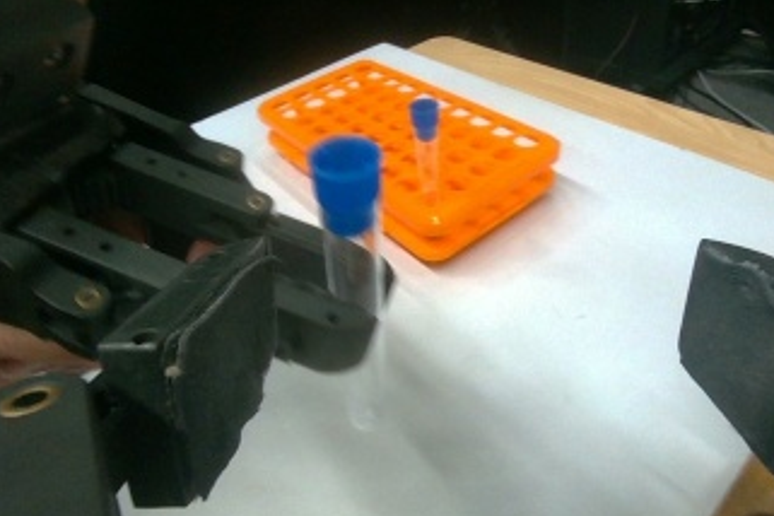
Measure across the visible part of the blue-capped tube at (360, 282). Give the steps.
Real size ≈ 1.4 cm
Endpoints: (328, 284), (384, 282)
Size in pixels = √((384 − 328)² + (284 − 282)²) = 56 px
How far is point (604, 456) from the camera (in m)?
0.244
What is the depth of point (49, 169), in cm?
13.5
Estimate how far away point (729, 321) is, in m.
0.083
